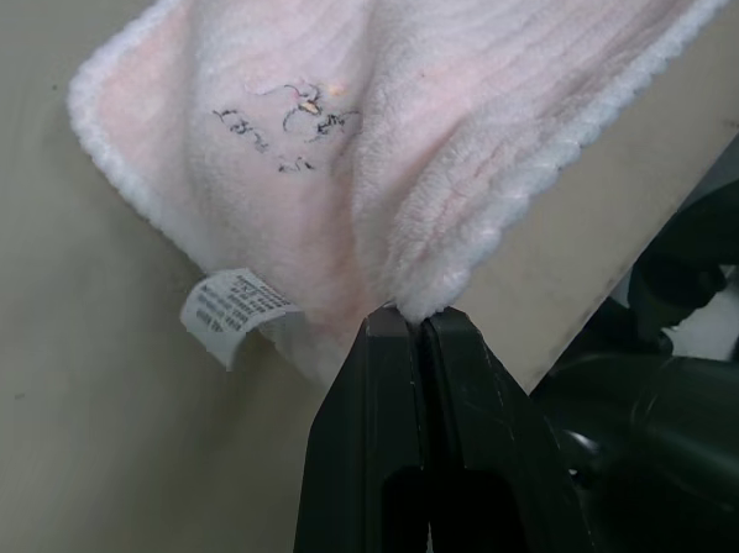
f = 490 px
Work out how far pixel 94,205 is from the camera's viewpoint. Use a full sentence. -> Relative to the camera, pixel 94,205 sits at a depth of 18.6 centimeters.
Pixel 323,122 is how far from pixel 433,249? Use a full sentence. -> Measured in 3D, the distance from pixel 433,249 to pixel 323,122 is 9.2 centimeters.
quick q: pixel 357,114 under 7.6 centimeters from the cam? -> no
